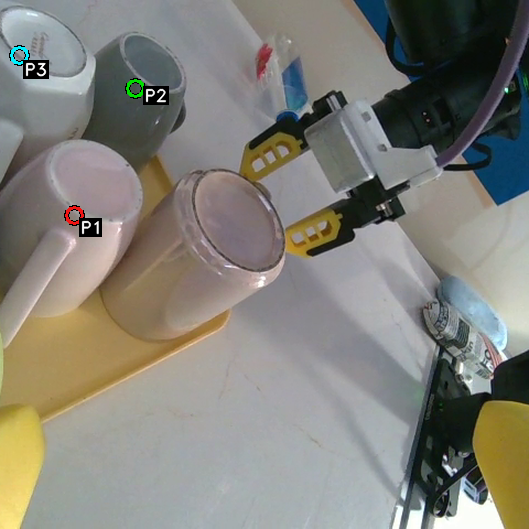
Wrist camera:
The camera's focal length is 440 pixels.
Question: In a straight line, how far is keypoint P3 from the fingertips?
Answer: 224 millimeters.

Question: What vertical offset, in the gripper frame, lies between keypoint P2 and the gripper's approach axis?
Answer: Estimate: 53 millimeters up.

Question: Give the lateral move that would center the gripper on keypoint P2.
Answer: Should be 80 millimeters left.

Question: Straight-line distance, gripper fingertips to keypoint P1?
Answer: That's about 158 millimeters.

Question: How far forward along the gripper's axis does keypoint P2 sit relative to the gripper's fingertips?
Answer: Something like 239 millimeters.

